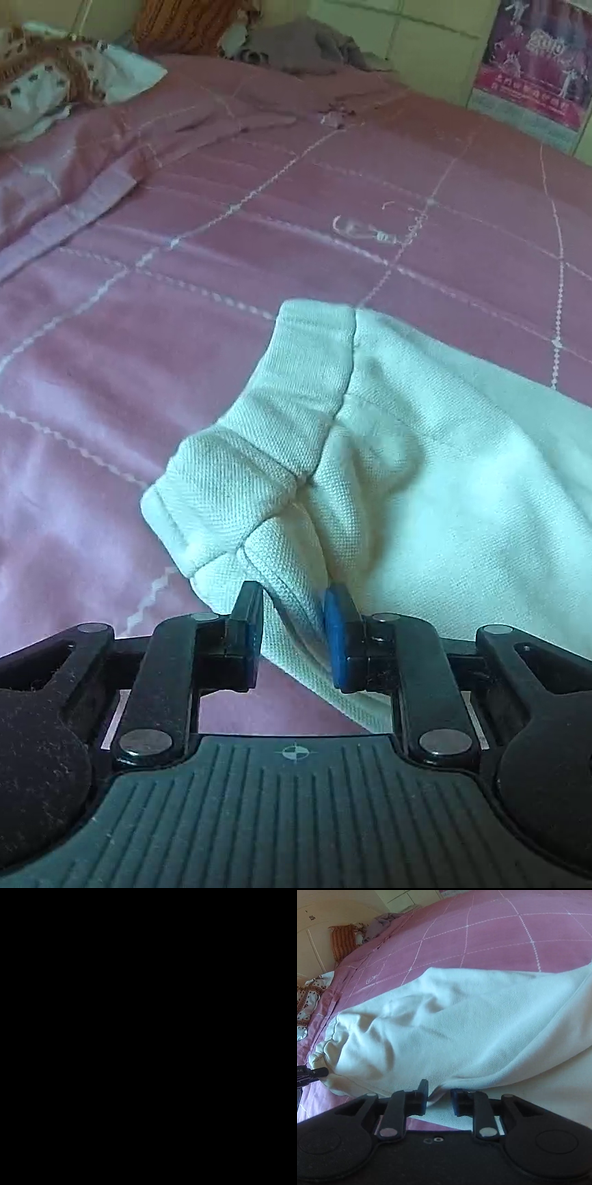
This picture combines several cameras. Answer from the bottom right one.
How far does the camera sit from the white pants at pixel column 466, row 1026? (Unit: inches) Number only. 8.6
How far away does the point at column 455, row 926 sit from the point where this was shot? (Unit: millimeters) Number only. 443
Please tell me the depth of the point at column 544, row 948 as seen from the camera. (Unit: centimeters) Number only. 24.8
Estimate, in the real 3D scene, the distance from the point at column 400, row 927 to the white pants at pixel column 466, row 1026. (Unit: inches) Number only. 41.6
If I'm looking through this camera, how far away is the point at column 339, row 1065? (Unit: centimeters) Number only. 29.2
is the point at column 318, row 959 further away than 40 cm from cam Yes.
